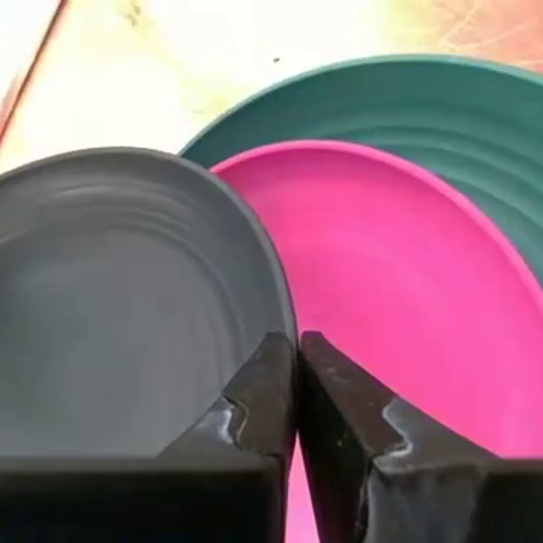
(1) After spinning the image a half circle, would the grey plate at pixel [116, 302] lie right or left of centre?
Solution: right
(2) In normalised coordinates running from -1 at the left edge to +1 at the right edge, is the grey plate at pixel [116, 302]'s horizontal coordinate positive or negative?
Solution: negative
